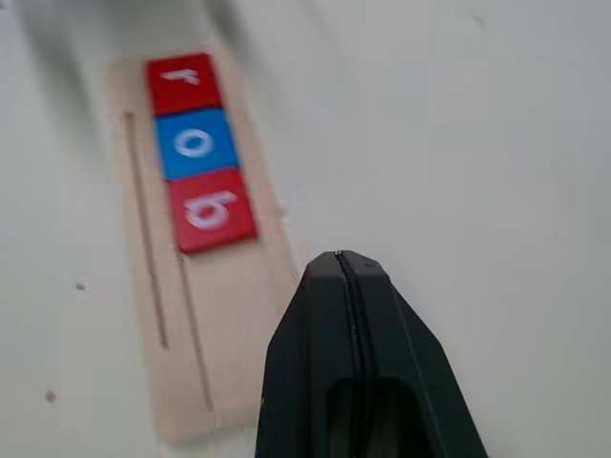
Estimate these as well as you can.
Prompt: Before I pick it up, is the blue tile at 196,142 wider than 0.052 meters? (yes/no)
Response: No.

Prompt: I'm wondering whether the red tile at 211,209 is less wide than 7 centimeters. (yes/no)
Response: Yes.

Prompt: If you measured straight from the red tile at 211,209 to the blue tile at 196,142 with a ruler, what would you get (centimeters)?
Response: 3.0 centimeters.

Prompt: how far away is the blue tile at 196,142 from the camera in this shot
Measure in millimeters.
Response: 151 millimeters.

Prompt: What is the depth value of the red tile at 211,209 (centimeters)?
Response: 14.1 centimeters.

